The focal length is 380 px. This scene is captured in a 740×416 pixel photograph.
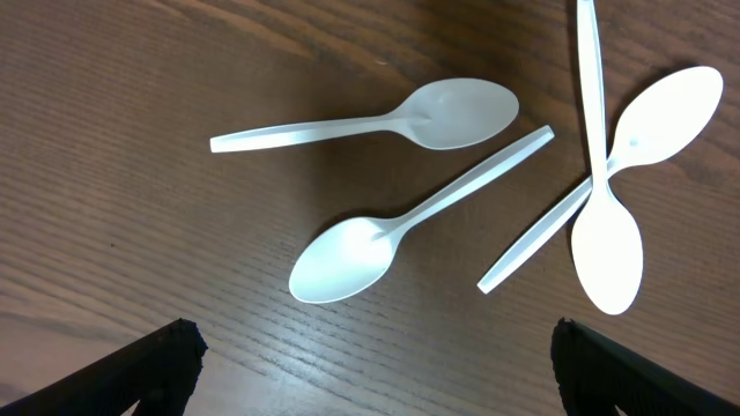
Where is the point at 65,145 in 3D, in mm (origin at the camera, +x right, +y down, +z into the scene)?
(-175, -36, 212)

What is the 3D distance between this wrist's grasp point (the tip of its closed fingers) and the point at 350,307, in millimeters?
121

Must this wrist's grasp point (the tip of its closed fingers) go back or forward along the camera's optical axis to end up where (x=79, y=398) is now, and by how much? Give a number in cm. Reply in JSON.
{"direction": "back", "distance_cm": 3.7}

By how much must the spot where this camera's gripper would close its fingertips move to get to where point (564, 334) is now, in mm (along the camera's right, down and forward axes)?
(47, -3, -5)

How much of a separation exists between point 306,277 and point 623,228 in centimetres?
17.6

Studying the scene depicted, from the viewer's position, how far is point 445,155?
8.36 inches

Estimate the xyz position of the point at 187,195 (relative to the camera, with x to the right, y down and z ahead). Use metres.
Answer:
(-0.105, -0.007, 0.212)

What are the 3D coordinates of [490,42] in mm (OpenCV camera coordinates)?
(67, -94, 211)

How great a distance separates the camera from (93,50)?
0.692 ft

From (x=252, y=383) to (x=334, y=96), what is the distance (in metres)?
0.17

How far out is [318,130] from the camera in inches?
8.29

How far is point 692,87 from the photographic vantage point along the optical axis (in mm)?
200

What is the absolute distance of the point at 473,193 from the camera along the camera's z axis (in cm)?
21.3

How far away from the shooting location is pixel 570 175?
21.3cm

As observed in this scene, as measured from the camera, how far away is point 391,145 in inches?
8.35

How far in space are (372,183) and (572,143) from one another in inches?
4.57

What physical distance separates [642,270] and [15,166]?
1.193ft

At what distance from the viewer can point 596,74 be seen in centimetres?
20.9

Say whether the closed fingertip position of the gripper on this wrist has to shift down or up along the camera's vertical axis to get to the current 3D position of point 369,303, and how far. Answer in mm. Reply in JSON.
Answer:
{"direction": "down", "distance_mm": 20}

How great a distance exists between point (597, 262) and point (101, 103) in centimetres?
29.4

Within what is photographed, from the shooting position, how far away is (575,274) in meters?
0.21

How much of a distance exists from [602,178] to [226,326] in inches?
8.97
